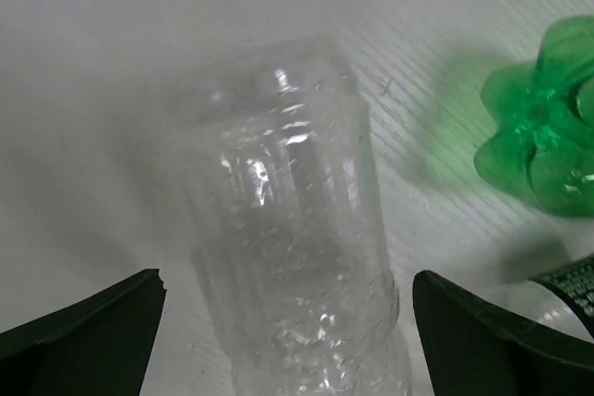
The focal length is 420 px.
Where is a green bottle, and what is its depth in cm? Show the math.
Pixel: (564, 152)
Edge pixels: (559, 22), (559, 214)
Apparent span = 214 - 22 = 192 px
Actual span ≈ 5.8 cm
Depth = focal length × actual span / apparent span = 420 × 5.8 / 192 = 12.7 cm
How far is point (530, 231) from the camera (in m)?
0.187
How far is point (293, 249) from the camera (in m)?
0.169
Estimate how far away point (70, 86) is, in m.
0.152
